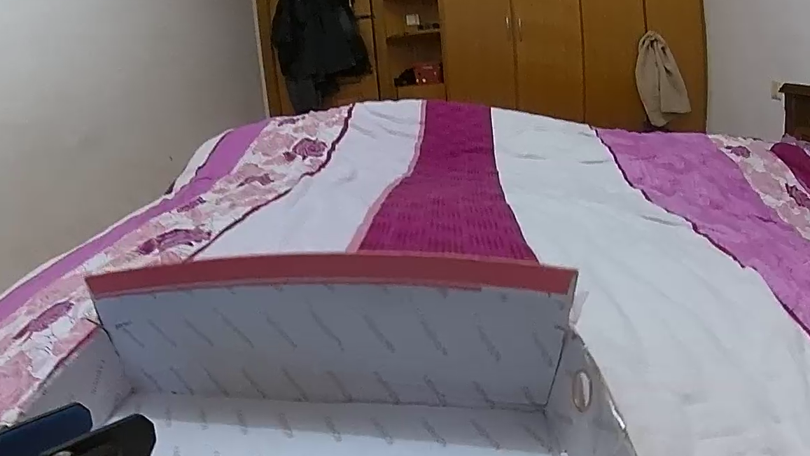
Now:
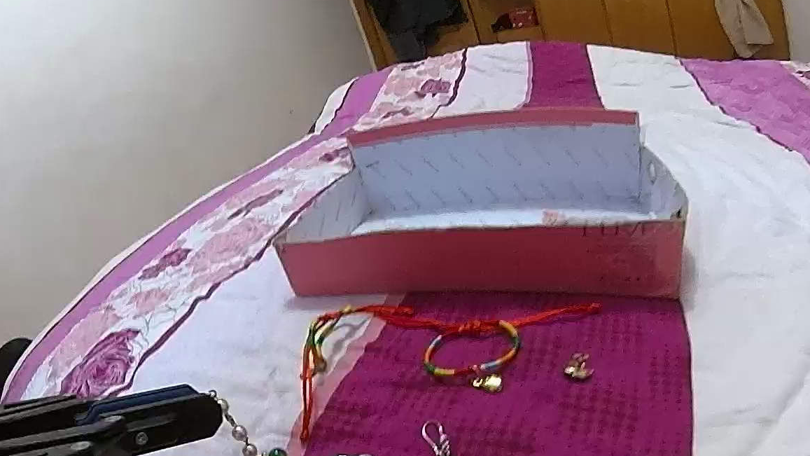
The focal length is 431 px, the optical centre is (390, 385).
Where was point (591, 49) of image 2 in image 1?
[495, 113]
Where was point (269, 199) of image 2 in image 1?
[53, 320]
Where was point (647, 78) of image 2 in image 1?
[556, 149]
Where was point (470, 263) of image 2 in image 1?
out of view
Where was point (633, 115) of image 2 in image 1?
[567, 279]
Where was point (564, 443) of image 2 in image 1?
out of view
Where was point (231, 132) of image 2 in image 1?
[103, 176]
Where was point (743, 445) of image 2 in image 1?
out of view
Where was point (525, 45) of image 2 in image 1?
[420, 104]
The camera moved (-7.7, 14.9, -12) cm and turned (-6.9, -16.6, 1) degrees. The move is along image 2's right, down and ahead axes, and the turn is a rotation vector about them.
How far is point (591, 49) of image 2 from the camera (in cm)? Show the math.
Match in image 1: (495, 113)
Lens distortion: too large to triangulate
Depth by eye: about 85.7 cm
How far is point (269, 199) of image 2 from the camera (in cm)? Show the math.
Match in image 1: (53, 320)
Lens distortion: too large to triangulate
Depth by eye: about 54.6 cm
